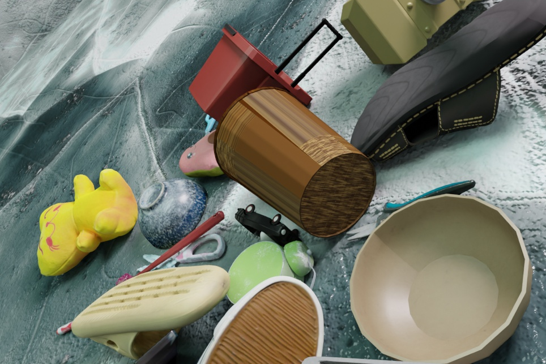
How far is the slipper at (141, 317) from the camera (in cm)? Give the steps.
Edges: (97, 342), (215, 265)
Real span parallel to the image plane ≈ 16.4 cm
Span in the image = sqrt((215 - 97)^2 + (342 - 265)^2) = 141 px
Focal length ≈ 520 px
Distance = focal length * real span / span in the image = 520 * 16.4 / 141 = 60.5 cm
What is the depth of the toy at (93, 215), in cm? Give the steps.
Edges: (36, 253), (132, 192)
Real span parallel to the image plane ≈ 18.7 cm
Span in the image = sqrt((132 - 36)^2 + (253 - 192)^2) = 114 px
Distance = focal length * real span / span in the image = 520 * 18.7 / 114 = 85.3 cm
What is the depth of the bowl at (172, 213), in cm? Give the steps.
Edges: (169, 179), (169, 248)
Real span parallel to the image plane ≈ 10.1 cm
Span in the image = 248 - 179 = 69 px
Distance = focal length * real span / span in the image = 520 * 10.1 / 69 = 76.1 cm
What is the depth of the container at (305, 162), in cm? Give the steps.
Edges: (227, 110), (364, 213)
Real span parallel to the image plane ≈ 19.9 cm
Span in the image = sqrt((364 - 227)^2 + (213 - 110)^2) = 171 px
Distance = focal length * real span / span in the image = 520 * 19.9 / 171 = 60.5 cm
